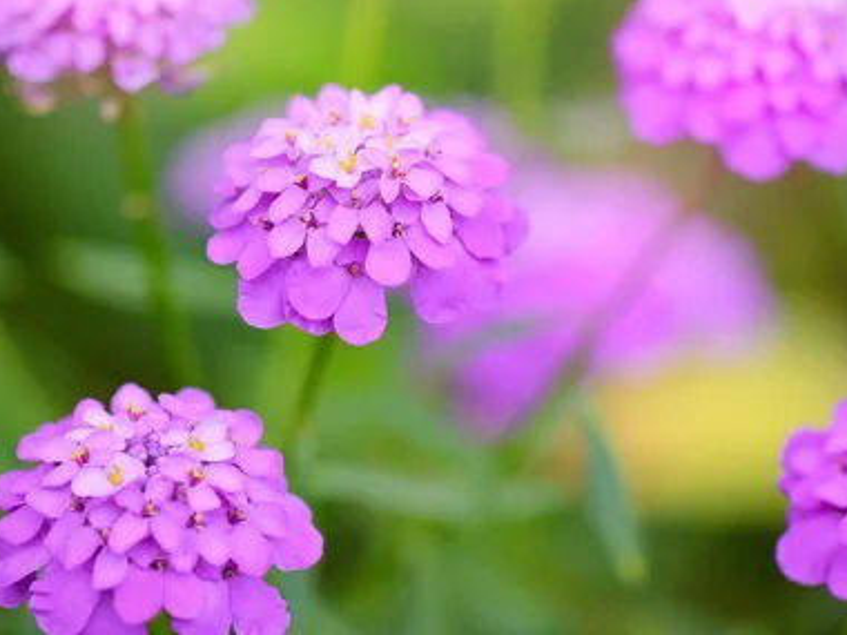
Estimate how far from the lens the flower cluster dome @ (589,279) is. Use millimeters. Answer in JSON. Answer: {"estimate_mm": 413}
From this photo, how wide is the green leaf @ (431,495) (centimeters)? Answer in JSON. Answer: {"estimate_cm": 0.6}
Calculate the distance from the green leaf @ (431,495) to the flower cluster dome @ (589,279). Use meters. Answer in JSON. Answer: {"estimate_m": 0.091}
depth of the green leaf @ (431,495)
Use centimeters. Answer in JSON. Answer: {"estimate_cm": 33.0}
